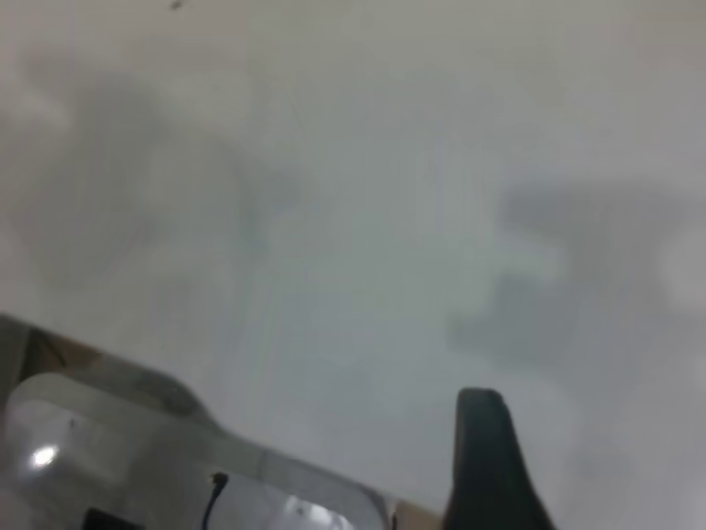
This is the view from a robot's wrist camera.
Query: How far away from the viewer does point (27,172) sit? Give it in cm. A rough figure will do. Don't use digits.
Result: Forty-seven centimetres
Query: how far is point (613,356) from point (27,172) in real life
Give it in cm. A rough figure will do. Don't use digits.
Result: Forty-one centimetres
Query: What's the z-distance of point (239,358) from the camera? Give it in cm. A rough figure will do. Don't use digits.
Result: Forty-five centimetres
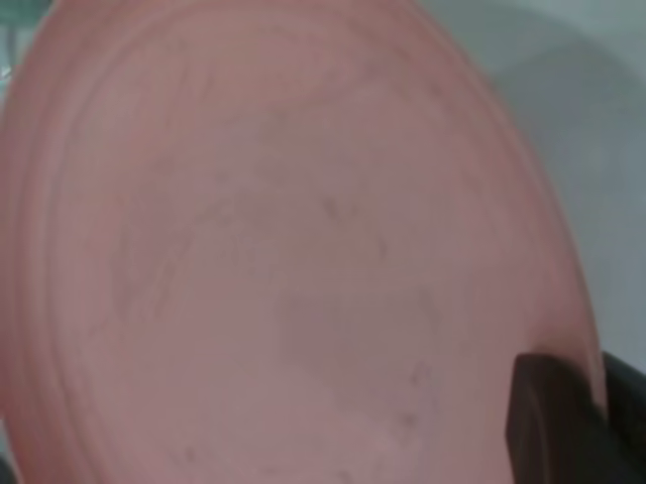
Query: How far away from the viewer does point (333,207) sit? Give it in cm. A rough figure will do. Don't use digits.
Result: Fifteen centimetres
Query: how far is point (95,38) from point (333,207) in real life
Give it in cm. A rough figure will do. Don't use digits.
Result: Nine centimetres
Query: What's the z-distance of point (138,417) from the camera? Give it in cm. A rough figure will do. Don't use digits.
Result: Nineteen centimetres
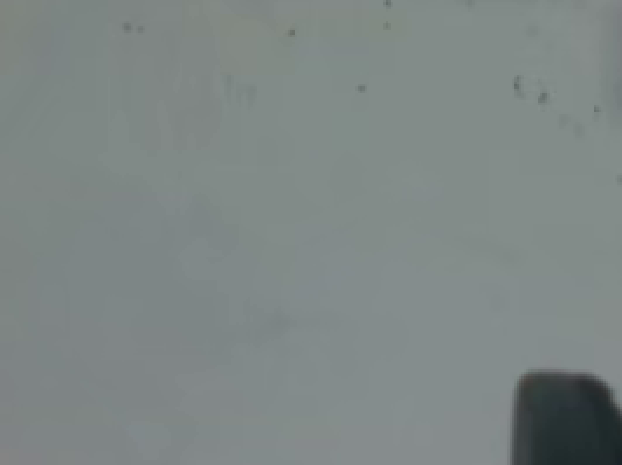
Query: How far away from the viewer does point (394,258) sit? Give it in cm. A rough figure will do. Don't use digits.
Result: Twenty-eight centimetres
Query: how far is point (389,10) from point (394,258) in real life
Give it in cm. A rough figure will do. Don't use digits.
Result: Five centimetres
Query: What's the z-distance of point (424,61) from the camera? Give it in cm. A rough figure will do. Don't use digits.
Result: Twenty-six centimetres
